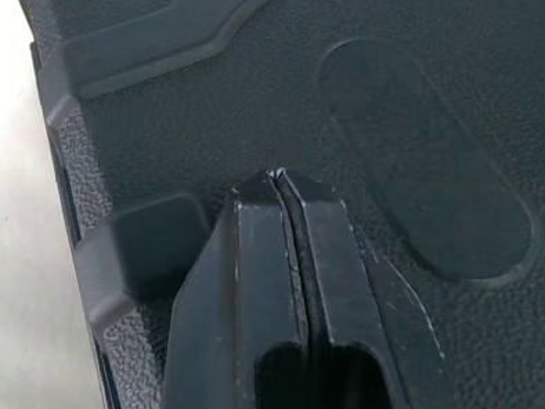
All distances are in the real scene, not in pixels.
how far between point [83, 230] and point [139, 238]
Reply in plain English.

Best guess: 19 mm.

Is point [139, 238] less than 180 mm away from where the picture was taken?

yes

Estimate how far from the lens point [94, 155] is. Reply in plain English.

That's 107 mm.

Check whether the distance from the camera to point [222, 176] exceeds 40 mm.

yes

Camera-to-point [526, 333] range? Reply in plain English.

The depth is 90 mm.

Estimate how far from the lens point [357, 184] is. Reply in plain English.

Estimated at 102 mm.

